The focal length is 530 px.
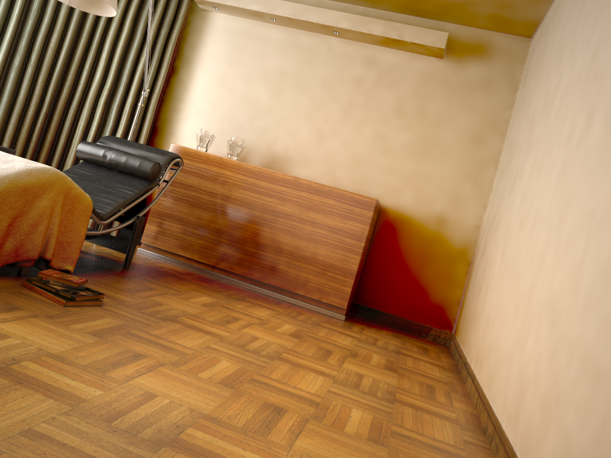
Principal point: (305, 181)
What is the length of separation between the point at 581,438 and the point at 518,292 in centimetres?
106

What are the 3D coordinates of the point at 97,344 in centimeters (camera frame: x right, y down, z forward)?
(-71, 56, 180)

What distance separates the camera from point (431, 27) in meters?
4.32

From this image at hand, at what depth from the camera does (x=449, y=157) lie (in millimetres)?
4152

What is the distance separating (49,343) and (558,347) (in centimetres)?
155

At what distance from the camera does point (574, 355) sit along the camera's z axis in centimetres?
136

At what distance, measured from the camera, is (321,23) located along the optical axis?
14.0ft

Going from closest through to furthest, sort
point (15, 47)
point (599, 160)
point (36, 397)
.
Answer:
point (36, 397) < point (599, 160) < point (15, 47)

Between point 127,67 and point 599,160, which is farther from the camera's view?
point 127,67

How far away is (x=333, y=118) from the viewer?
172 inches

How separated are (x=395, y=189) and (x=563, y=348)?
277 cm

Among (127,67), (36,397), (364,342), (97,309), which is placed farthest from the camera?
(127,67)

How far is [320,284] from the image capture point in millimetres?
3784

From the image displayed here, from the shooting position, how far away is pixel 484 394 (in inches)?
90.8

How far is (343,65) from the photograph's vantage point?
443cm

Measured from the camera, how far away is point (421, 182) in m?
4.17

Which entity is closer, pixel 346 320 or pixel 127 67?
pixel 346 320

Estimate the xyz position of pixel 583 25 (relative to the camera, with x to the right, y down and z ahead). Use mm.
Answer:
(1250, -702, 2367)

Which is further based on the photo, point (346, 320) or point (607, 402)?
point (346, 320)

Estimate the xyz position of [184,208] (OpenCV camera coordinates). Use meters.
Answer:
(-0.93, 0.21, 4.07)

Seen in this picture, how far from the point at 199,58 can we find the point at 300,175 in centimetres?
142

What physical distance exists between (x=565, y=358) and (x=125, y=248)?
2623mm

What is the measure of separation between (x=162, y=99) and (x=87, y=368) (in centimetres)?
345
